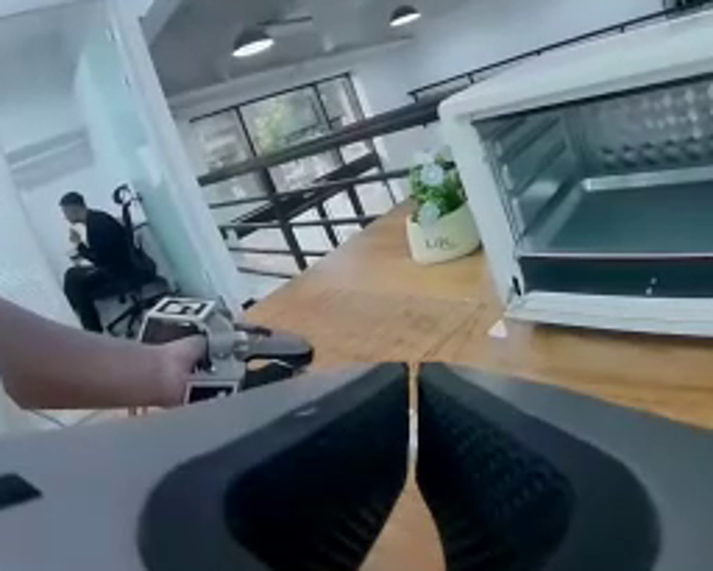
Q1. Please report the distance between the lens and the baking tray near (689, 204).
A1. 37.4 cm.

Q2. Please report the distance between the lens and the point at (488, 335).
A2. 48.6 cm.

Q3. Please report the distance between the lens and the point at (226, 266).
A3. 303.1 cm.

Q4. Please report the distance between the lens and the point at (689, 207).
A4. 36.9 cm.

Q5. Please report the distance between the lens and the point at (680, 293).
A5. 34.5 cm.

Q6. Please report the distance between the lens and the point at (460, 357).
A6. 47.5 cm.

